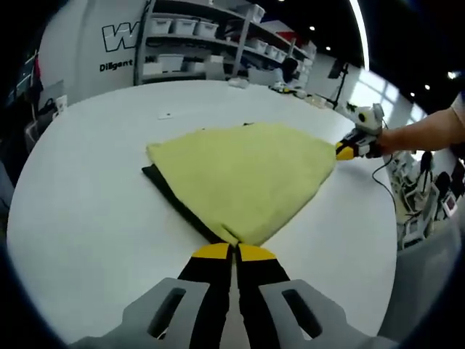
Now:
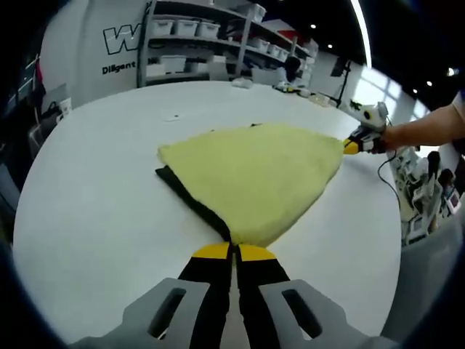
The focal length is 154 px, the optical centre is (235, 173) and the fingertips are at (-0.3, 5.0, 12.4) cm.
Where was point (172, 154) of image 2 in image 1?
[161, 152]
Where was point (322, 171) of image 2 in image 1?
[316, 172]
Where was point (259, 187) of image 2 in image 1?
[247, 187]
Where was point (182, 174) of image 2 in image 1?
[167, 173]
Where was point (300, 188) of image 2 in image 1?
[293, 189]
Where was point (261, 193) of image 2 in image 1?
[249, 194]
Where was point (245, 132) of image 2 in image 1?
[237, 131]
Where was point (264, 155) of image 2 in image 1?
[254, 155]
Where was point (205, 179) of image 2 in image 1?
[192, 178]
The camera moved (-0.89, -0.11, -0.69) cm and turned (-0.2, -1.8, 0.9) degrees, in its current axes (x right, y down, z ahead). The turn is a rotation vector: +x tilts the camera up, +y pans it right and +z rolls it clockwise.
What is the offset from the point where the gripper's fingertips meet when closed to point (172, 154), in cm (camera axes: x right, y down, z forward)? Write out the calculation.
Same point in image 1: (161, 152)
Lens distortion: small
With the camera's turn undone = (161, 152) rotated by (0.2, 1.8, -0.9) degrees = (167, 153)
Disparity in x = 167 - 172 = -5 px, too small to triangulate
Depth by eye ≈ 22.0 cm
Right of the camera ≈ -9.5 cm
Down from the camera ≈ -3.0 cm
From the fingertips = (right, down, depth) - fingertips = (-9.5, -3.0, 22.0) - (-0.3, 5.0, 12.4) = (-9.2, -8.0, 9.6) cm
If I closed now, would that point be between the fingertips? no
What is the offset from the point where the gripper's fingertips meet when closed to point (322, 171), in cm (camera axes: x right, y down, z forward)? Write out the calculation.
Same point in image 1: (316, 172)
Lens distortion: too large to triangulate
Depth by eye ≈ 25.5 cm
Right of the camera ≈ 16.4 cm
Down from the camera ≈ -0.5 cm
From the fingertips = (right, down, depth) - fingertips = (16.4, -0.5, 25.5) - (-0.3, 5.0, 12.4) = (16.7, -5.5, 13.1) cm
If I closed now, would that point be between the fingertips? no
